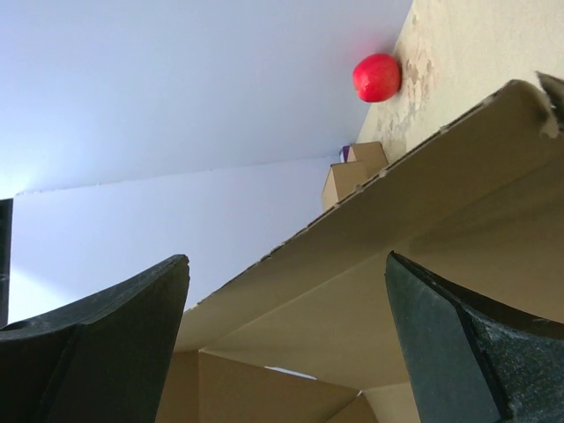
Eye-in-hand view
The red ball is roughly 7.4 cm across.
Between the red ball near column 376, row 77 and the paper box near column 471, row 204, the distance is 48.5 cm.
